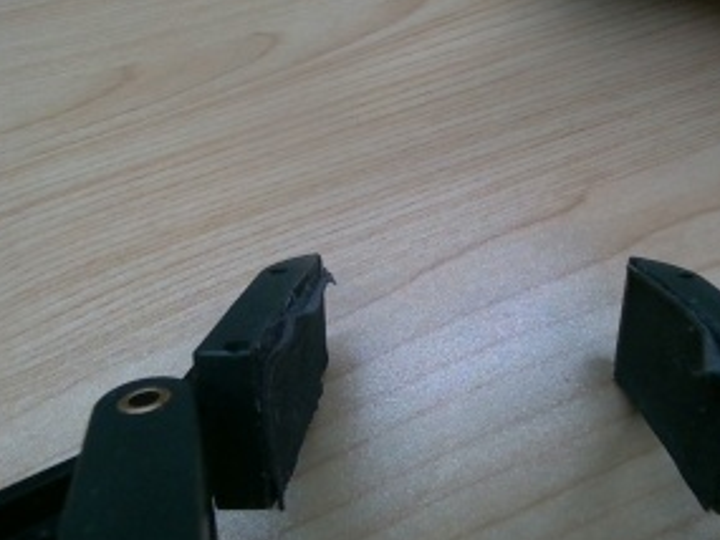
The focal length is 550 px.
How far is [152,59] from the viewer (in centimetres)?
16.8

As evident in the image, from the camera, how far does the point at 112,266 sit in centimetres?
12.7

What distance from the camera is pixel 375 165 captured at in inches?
5.39

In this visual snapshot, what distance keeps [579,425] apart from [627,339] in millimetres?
20

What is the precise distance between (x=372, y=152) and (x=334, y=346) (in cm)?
5.4

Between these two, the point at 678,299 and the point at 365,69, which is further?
the point at 365,69

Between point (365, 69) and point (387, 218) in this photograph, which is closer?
point (387, 218)

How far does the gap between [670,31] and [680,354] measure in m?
0.132

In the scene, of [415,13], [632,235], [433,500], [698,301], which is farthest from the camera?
[415,13]

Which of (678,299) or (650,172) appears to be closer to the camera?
(678,299)

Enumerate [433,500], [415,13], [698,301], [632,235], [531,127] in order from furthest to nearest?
[415,13], [531,127], [632,235], [433,500], [698,301]

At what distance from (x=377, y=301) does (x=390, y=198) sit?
0.028m

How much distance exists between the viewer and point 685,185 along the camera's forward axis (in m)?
0.125

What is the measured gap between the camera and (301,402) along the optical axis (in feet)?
0.267

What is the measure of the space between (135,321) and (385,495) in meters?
0.062

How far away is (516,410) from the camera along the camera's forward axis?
0.327ft

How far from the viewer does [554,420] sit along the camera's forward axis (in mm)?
98

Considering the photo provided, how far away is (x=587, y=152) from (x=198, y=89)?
0.352 feet

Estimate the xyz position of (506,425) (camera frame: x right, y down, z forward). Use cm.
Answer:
(2.7, 2.8, 9.8)

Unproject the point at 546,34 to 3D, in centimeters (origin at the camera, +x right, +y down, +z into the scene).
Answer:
(5.7, -7.2, 16.1)

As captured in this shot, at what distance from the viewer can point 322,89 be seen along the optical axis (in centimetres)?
15.5

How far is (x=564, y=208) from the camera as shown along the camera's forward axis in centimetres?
12.4

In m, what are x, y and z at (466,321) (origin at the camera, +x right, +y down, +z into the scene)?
(0.022, 0.011, 0.111)
